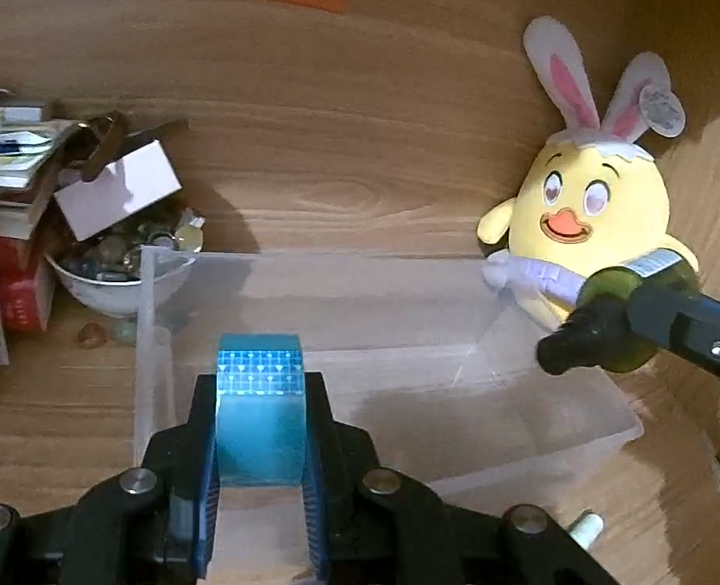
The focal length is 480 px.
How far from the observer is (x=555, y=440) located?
0.294 metres

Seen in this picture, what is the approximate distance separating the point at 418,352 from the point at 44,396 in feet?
0.848

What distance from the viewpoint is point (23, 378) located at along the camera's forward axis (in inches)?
9.25

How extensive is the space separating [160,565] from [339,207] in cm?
36.7

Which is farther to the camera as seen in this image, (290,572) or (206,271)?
(206,271)

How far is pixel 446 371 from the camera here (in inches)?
13.78

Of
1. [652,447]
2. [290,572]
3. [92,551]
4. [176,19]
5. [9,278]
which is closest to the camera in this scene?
[92,551]

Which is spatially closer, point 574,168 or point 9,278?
point 9,278

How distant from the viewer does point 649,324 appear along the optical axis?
146 millimetres

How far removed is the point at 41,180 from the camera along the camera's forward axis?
0.225 meters

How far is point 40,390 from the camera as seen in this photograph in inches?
9.19

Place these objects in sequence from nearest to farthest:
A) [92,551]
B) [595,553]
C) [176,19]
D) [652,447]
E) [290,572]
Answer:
1. [92,551]
2. [290,572]
3. [595,553]
4. [176,19]
5. [652,447]

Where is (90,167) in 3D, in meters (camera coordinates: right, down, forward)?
(-0.143, -0.068, 0.223)

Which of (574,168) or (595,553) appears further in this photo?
(574,168)

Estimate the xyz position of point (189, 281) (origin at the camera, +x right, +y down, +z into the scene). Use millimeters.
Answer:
(-97, -6, 262)

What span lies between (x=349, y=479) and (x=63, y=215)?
0.813 ft

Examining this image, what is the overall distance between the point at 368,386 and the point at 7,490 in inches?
8.97

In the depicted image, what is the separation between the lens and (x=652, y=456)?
0.324 metres

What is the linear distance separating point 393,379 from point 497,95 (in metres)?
0.265

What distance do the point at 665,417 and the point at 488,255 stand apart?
0.251m

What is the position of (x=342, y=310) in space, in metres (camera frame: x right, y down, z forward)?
(-0.011, 0.011, 0.314)

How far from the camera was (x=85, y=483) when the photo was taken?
0.201m

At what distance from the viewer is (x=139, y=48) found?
0.882ft
